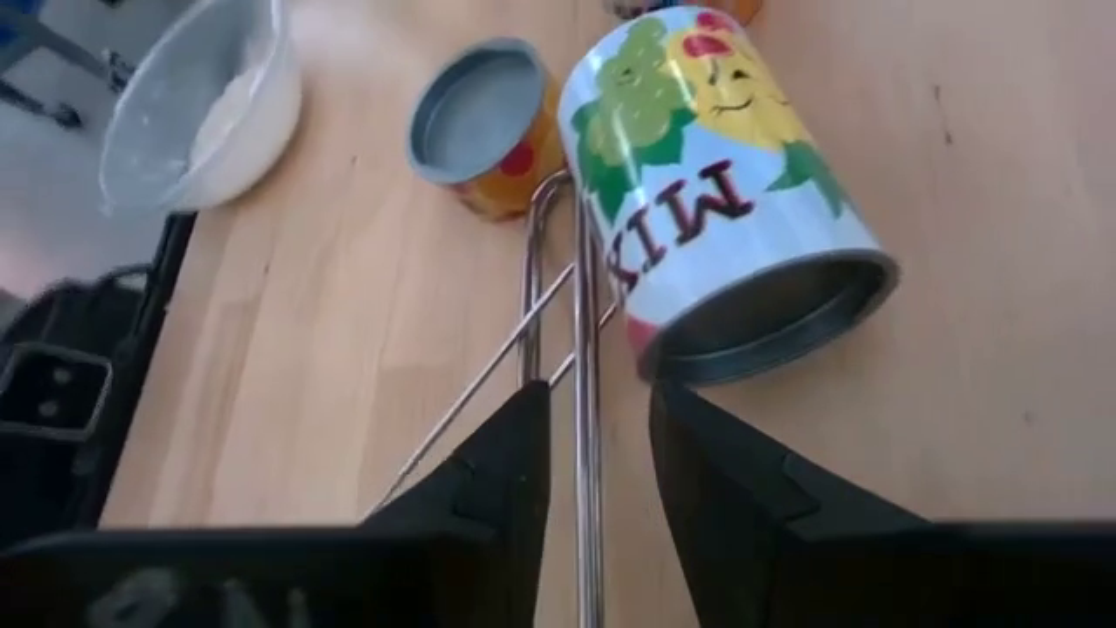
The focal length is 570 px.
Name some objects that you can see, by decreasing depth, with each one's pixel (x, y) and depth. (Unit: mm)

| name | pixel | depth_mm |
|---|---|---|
| clear plastic bowl | [147, 164] | 345 |
| small orange tin can | [485, 131] | 214 |
| white printed tin can | [731, 248] | 117 |

